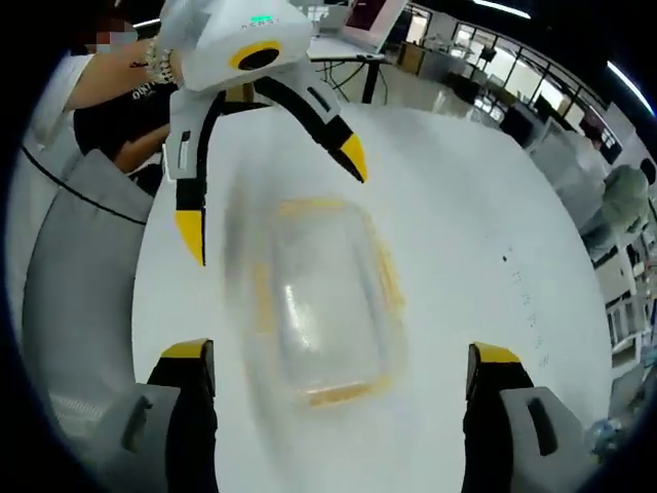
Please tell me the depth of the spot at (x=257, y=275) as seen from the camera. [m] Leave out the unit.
0.24
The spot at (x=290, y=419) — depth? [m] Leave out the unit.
0.17
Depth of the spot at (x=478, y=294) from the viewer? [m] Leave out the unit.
0.26
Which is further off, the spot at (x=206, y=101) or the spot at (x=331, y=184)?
spot at (x=331, y=184)
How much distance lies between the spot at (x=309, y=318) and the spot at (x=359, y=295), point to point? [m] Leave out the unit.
0.06
